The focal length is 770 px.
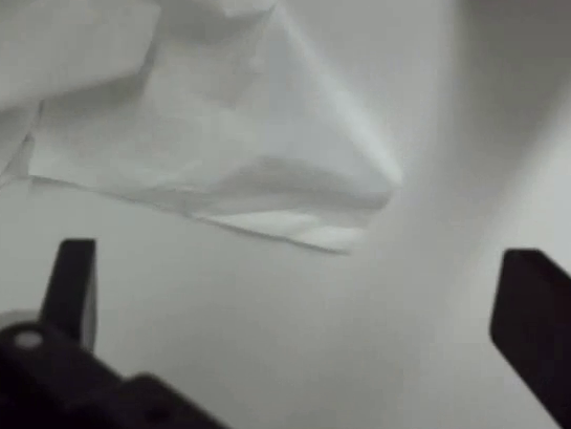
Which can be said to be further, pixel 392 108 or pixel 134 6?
pixel 392 108

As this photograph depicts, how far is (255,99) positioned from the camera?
43.3 centimetres

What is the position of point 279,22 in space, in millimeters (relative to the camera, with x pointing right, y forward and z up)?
(-4, 416, 103)

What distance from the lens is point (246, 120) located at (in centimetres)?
43.7

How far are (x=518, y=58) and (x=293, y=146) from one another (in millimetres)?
131

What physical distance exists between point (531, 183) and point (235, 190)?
0.178 meters

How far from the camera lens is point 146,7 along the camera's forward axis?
15.35 inches

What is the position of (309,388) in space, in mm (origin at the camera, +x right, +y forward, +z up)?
(14, 534, -117)

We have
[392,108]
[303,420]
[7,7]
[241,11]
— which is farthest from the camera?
[303,420]

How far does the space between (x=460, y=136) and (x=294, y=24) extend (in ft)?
0.396

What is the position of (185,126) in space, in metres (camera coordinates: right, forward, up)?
(-0.057, 0.433, 0.050)

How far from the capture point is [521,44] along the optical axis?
448 mm

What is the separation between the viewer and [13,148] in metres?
0.417

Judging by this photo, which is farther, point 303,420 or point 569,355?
point 303,420

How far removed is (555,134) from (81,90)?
0.902 feet

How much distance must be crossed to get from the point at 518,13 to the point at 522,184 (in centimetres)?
10.5

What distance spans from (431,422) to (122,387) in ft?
1.638

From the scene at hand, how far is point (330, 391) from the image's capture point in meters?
0.538

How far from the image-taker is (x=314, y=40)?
0.424 m

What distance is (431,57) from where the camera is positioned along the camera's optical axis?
17.37 inches

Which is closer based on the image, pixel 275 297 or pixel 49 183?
pixel 49 183

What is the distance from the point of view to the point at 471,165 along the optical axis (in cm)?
47.7

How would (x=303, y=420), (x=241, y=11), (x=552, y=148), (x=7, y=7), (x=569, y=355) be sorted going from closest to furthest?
1. (x=569, y=355)
2. (x=7, y=7)
3. (x=241, y=11)
4. (x=552, y=148)
5. (x=303, y=420)
